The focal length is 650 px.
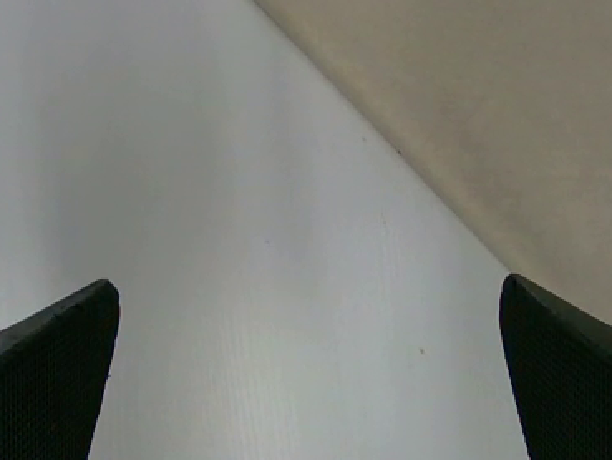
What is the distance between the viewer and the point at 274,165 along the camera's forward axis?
414 millimetres

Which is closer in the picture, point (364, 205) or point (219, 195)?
point (219, 195)

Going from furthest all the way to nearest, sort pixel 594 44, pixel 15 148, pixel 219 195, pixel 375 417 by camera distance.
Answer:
pixel 594 44, pixel 375 417, pixel 219 195, pixel 15 148

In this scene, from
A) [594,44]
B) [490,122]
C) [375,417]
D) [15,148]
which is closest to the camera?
[15,148]

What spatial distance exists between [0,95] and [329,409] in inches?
10.69

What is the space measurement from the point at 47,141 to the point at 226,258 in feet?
0.403

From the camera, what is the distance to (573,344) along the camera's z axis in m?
0.106

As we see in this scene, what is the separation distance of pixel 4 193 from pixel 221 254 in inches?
4.98

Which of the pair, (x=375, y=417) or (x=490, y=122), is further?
(x=490, y=122)

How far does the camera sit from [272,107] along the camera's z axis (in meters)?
0.415

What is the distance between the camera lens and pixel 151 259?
38.2 cm

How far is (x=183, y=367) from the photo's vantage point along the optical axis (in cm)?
38.7

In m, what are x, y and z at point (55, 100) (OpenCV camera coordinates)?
(-0.142, -0.073, 0.364)

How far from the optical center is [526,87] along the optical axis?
49.7cm

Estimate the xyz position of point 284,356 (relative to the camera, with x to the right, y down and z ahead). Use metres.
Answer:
(-0.013, 0.079, 0.412)

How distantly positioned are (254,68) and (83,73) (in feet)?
0.342

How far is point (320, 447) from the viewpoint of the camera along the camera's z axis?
41.9 cm

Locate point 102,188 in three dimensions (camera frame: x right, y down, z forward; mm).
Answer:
(-117, -24, 372)

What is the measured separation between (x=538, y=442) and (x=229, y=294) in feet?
0.953

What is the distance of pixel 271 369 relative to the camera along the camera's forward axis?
40.8 cm

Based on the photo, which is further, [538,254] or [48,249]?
[538,254]

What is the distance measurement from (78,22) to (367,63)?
0.614 ft

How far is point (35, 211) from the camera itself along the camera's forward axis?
14.10 inches
